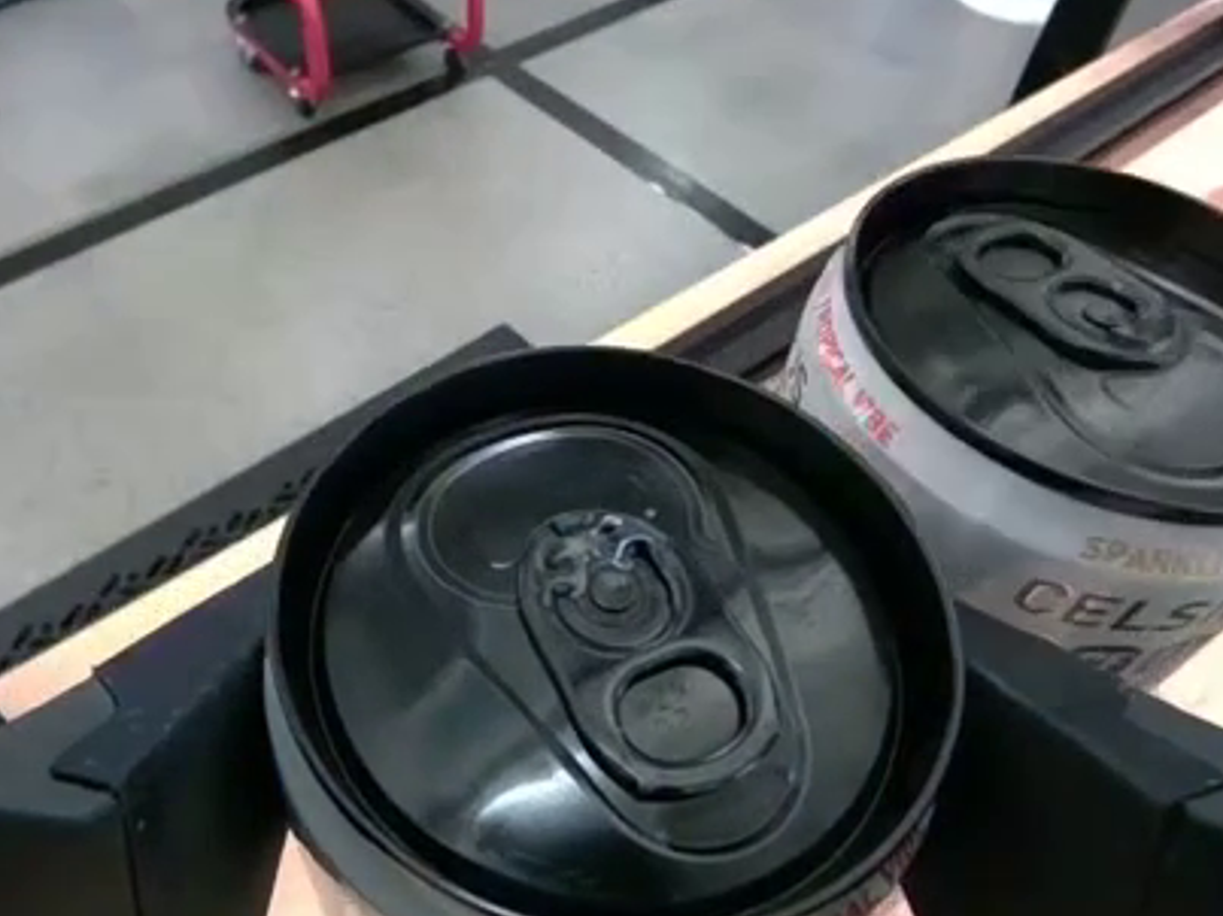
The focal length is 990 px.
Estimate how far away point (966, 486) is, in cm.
9.5
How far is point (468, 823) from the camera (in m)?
0.074
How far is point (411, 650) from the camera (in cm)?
8.1
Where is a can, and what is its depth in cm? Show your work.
Pixel: (611, 674)
Opposite edges: (268, 661), (960, 661)
Size in pixels = 960 - 268 = 692 px
True size ≈ 5.5 cm
Depth = focal length × true size / size in pixels = 990 × 5.5 / 692 = 7.9 cm
